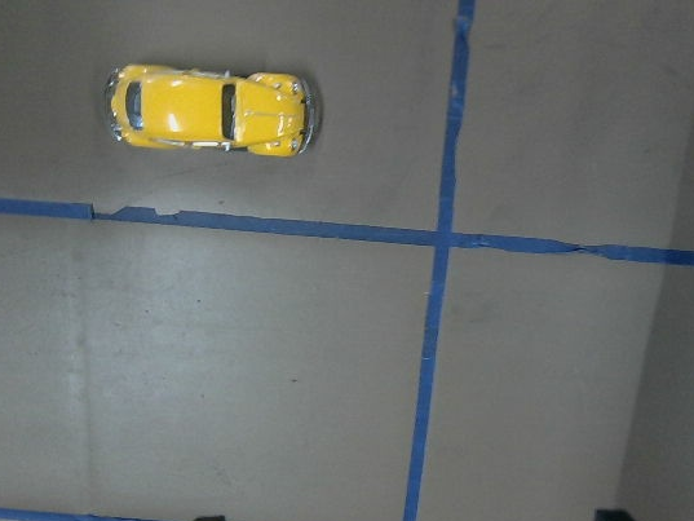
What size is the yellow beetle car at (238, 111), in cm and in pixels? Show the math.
True span ≈ 12.3 cm
Edges: (106, 103), (314, 117)
Apparent span = √((314 − 106)² + (117 − 103)²) = 208 px
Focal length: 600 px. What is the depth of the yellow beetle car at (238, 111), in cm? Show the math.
Depth = focal length × true span ÷ apparent span = 600 × 12.3 ÷ 208 = 35.5 cm
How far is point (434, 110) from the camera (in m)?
0.377
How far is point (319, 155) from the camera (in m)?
0.387
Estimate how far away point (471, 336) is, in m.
0.418
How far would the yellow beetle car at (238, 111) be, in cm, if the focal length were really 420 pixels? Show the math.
Depth = focal length × true span ÷ apparent span = 420 × 12.3 ÷ 208 = 24.8 cm
